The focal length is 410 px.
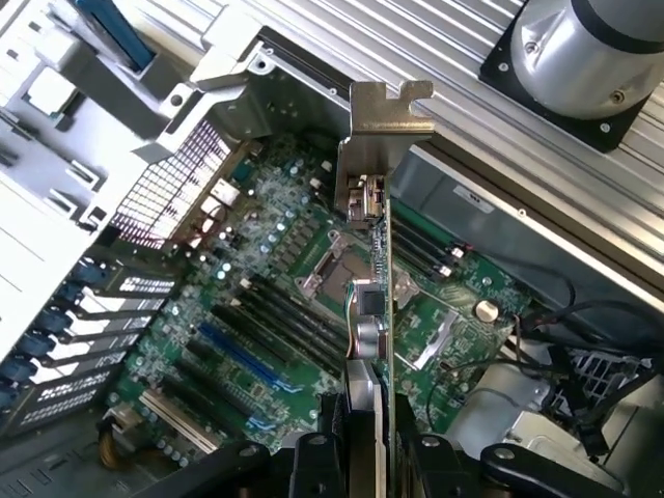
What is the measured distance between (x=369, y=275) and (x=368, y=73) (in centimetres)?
22.0

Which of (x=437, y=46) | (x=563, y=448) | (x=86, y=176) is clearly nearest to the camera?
(x=563, y=448)

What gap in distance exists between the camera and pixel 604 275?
0.237 meters

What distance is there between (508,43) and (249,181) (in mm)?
307

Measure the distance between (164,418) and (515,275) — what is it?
0.349 m

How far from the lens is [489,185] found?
24.4 centimetres

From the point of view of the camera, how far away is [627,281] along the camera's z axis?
23.4cm

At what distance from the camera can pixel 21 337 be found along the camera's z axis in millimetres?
249

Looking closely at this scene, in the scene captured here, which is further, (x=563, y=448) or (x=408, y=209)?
(x=408, y=209)

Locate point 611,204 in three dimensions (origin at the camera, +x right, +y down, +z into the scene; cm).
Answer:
(28.2, -4.9, 40.7)

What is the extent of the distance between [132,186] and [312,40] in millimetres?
289

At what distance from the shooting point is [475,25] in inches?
17.32

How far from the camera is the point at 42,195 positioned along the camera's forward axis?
0.432m

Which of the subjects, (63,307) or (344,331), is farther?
(344,331)

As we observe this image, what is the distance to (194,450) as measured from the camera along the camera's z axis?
379 millimetres

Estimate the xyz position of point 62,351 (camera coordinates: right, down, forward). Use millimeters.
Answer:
(-196, 71, 295)

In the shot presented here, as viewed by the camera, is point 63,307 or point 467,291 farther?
point 467,291

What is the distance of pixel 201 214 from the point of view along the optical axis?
392 millimetres

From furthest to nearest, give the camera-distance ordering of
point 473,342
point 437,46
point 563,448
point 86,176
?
point 437,46 → point 86,176 → point 473,342 → point 563,448

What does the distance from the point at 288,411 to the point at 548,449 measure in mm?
215

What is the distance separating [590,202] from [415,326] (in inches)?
8.66

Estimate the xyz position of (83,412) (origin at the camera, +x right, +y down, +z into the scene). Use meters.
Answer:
(-0.228, 0.146, 0.372)

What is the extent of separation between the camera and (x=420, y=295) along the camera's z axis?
1.265 ft
